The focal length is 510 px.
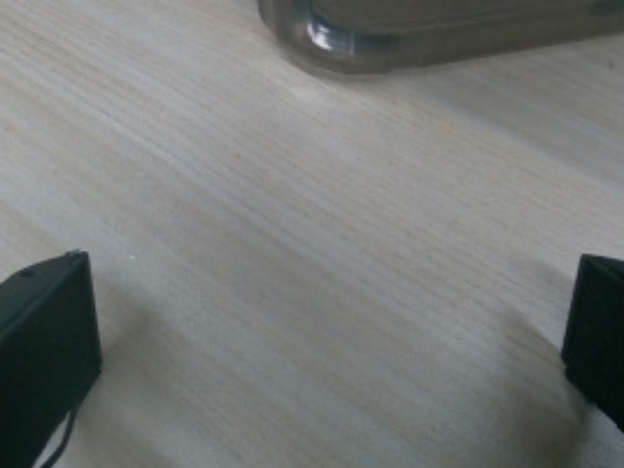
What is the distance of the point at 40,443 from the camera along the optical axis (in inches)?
2.54

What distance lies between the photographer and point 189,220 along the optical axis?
0.365ft

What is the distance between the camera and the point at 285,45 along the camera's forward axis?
132 millimetres

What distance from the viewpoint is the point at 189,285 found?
10.4 cm

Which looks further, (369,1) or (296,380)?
(369,1)

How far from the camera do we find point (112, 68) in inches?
5.17

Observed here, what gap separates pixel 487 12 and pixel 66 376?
0.14 metres

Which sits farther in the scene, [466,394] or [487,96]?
[487,96]

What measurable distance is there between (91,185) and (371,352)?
73 millimetres

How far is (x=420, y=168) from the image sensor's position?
0.395 ft

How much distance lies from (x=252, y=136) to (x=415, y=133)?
0.04m

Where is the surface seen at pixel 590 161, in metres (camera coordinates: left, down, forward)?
(-0.066, -0.017, 0.124)

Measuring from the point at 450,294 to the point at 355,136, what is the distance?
0.04 m

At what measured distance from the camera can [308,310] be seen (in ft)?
0.34

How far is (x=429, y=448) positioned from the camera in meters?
0.09

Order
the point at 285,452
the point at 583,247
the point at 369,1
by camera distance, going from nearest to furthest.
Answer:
the point at 285,452
the point at 583,247
the point at 369,1

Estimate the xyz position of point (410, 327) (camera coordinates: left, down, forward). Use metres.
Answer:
(-0.020, 0.019, 0.102)
